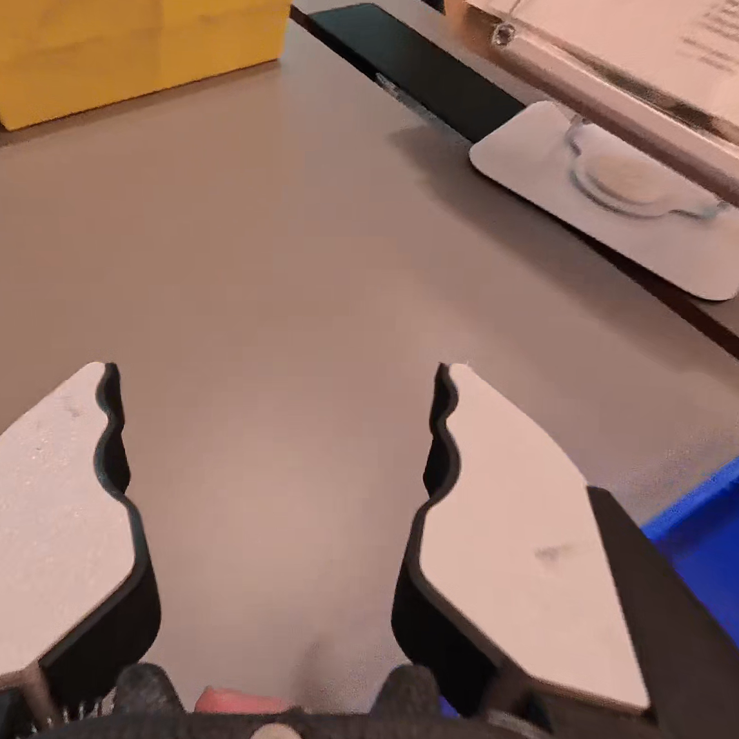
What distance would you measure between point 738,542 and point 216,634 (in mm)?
274

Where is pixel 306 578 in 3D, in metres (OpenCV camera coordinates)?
(-0.032, 0.097, 0.235)

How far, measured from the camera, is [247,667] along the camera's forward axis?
0.207m

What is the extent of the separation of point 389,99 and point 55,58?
0.946 ft

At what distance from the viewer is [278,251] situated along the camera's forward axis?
356 millimetres

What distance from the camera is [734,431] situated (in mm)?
361

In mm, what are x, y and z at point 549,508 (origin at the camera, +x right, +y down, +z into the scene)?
(27, 23, 89)

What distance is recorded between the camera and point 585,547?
0.082 meters

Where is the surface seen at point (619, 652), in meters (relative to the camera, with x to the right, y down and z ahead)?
(0.029, 0.035, 0.068)

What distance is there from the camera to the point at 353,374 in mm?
311

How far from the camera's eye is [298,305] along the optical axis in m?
0.332

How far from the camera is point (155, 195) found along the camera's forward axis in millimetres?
358

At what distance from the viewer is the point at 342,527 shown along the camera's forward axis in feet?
0.834

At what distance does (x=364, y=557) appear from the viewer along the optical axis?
9.78 inches
